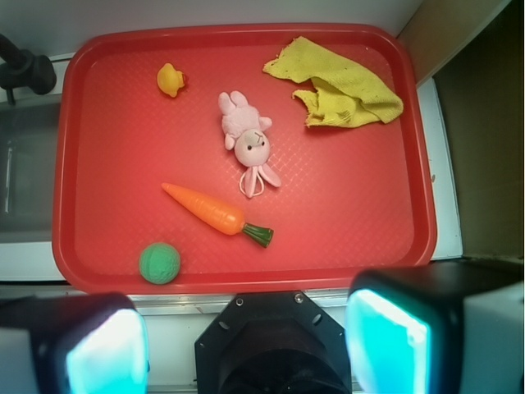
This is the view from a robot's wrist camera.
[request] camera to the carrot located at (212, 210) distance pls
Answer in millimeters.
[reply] 267
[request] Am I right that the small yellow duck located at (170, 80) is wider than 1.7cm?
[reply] Yes
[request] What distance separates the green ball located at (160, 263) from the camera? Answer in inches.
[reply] 10
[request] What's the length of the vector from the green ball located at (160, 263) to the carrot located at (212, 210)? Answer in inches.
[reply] 3
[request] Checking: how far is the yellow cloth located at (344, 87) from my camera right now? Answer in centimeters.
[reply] 29
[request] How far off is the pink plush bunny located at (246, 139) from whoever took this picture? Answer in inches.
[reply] 10
